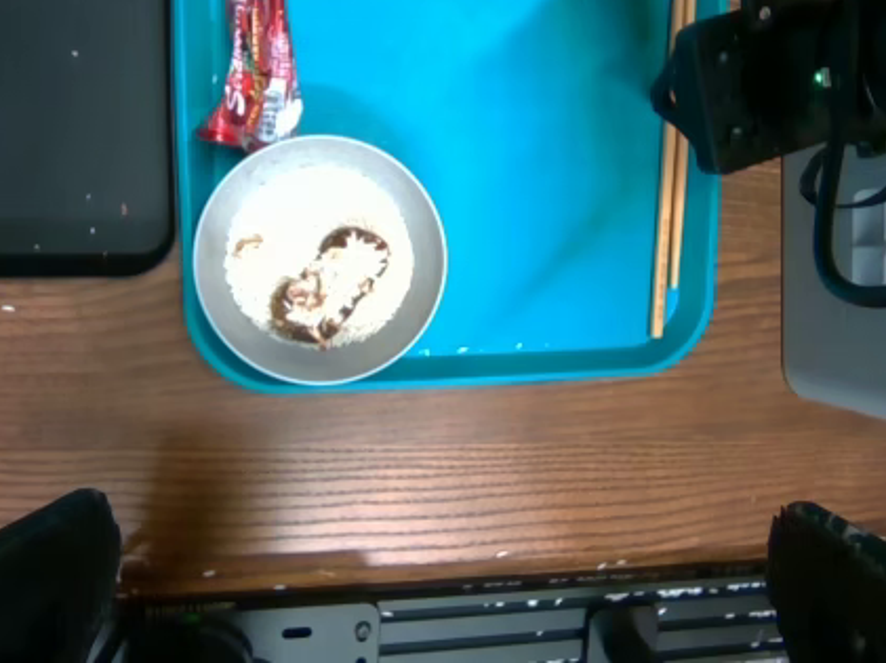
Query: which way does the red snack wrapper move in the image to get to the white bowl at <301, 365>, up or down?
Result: Down
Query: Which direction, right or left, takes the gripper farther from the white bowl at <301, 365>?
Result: Right
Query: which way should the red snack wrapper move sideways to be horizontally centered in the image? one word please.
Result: Right
